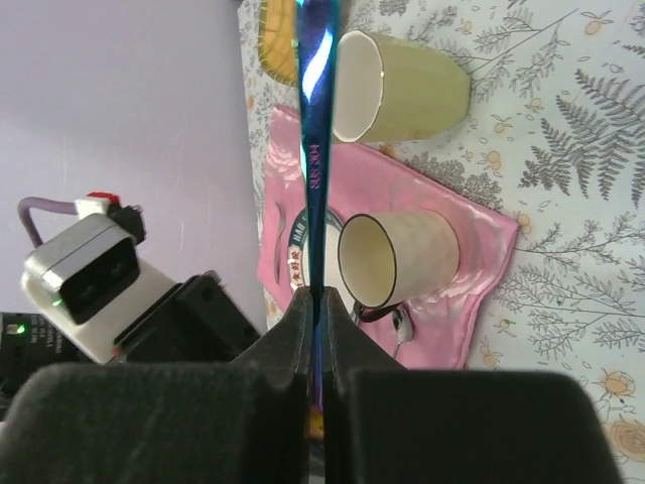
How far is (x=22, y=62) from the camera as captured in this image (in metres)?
0.640

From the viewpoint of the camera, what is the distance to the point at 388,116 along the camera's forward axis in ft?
0.980

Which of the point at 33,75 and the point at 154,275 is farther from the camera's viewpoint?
the point at 33,75

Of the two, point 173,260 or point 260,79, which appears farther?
point 173,260

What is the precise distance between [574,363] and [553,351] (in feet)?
0.054

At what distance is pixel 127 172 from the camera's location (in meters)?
0.727

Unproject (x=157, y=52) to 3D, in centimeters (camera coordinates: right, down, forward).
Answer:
(-31.2, -36.5, 74.1)

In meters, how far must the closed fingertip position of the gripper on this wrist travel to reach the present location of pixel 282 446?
0.095

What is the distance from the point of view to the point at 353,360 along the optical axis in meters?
0.081

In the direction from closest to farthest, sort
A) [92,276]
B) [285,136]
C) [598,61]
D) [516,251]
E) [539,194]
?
1. [92,276]
2. [598,61]
3. [539,194]
4. [516,251]
5. [285,136]

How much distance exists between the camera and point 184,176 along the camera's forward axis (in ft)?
2.555

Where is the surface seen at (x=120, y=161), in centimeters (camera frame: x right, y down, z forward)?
(-37.1, -15.5, 72.0)

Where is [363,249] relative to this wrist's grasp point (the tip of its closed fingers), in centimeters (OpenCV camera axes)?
(4.2, -1.6, 25.4)

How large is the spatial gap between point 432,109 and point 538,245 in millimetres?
138

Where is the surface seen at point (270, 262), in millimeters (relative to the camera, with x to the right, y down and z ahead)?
(-100, 31, 756)

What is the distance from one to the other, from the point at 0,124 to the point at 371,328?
66.6 cm

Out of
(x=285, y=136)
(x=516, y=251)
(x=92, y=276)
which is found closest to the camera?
(x=92, y=276)

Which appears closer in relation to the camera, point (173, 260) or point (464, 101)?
point (464, 101)

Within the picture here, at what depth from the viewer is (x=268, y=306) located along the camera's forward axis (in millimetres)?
823

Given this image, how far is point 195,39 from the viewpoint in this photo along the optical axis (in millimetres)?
773

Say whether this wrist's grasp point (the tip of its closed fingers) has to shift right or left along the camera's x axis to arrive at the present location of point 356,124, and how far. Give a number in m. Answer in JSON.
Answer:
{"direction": "right", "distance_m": 0.030}

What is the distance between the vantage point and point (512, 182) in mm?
326

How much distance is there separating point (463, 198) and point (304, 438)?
32.9 centimetres

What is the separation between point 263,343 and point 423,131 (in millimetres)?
296

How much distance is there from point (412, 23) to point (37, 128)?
0.625 m

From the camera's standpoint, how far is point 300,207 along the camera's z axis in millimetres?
628

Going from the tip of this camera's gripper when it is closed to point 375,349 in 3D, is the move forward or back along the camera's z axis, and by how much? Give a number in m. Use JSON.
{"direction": "back", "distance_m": 0.061}
